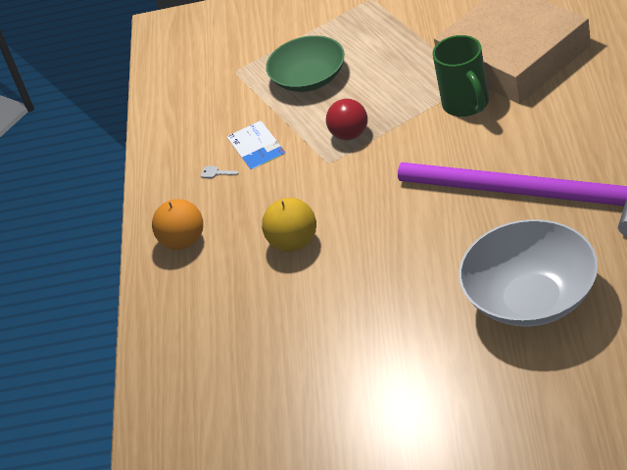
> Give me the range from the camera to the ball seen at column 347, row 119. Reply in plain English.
The camera is 2.01 metres from the ball seen at column 347, row 119.
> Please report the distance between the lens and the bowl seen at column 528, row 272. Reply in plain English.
I'd say 1.81 metres.
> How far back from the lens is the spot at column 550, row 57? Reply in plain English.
About 2.03 metres from the camera.
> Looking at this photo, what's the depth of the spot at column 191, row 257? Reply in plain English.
It's 1.95 metres away.
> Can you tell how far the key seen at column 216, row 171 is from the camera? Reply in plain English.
Approximately 2.06 metres.
